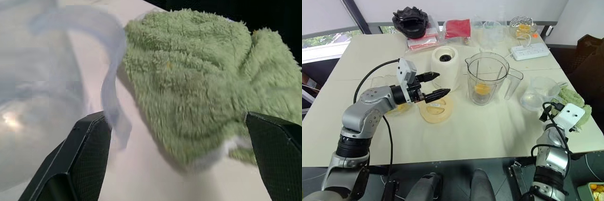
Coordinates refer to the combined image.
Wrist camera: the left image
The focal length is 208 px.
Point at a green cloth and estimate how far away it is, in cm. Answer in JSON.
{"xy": [208, 85], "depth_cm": 12.6}
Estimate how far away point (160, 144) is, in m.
0.137
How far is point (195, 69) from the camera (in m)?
0.140
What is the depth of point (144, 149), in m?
0.135
